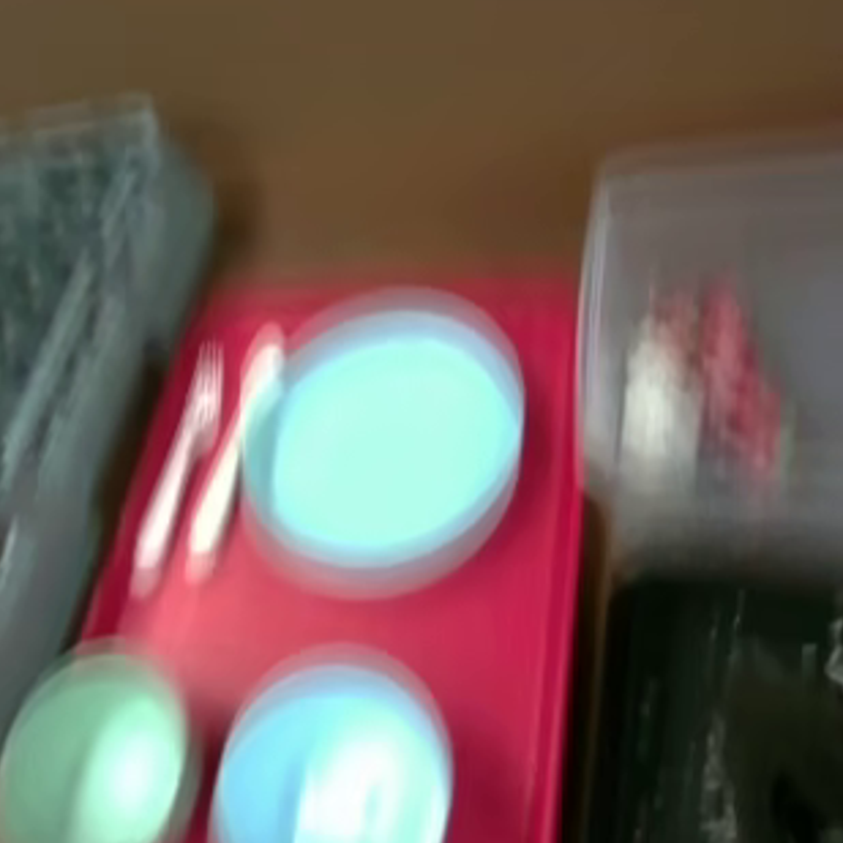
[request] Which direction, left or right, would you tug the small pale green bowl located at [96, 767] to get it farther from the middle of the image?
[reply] Left
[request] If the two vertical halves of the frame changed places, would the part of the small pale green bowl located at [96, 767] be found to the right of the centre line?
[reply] Yes
